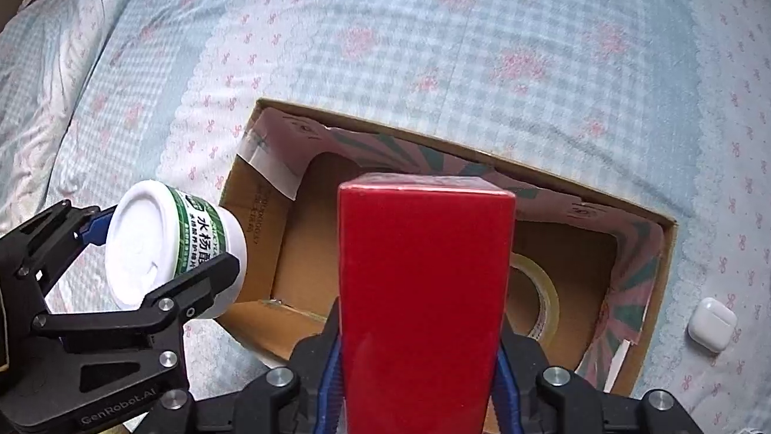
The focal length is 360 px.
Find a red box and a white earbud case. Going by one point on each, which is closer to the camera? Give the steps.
Red box: pixel (422, 326), depth ~ 8.6 cm
White earbud case: pixel (710, 322), depth ~ 24.2 cm
Compare the depths: 8.6 < 24.2
Closer: red box
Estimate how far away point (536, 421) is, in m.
0.065
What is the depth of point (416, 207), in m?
0.083
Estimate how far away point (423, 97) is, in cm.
33.1
